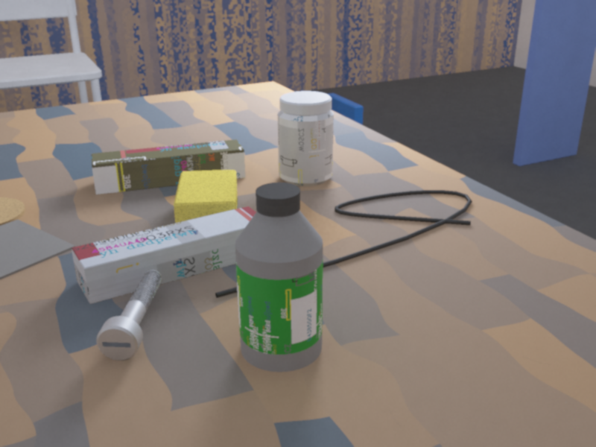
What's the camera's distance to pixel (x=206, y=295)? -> 21.9 in
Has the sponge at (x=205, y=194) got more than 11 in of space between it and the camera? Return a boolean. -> true
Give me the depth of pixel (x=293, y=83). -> 152.0 in
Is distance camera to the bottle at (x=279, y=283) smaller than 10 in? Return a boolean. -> false
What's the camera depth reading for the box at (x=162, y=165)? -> 30.5 in
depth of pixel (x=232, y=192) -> 26.4 in
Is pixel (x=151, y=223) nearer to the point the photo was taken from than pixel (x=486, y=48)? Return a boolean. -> true
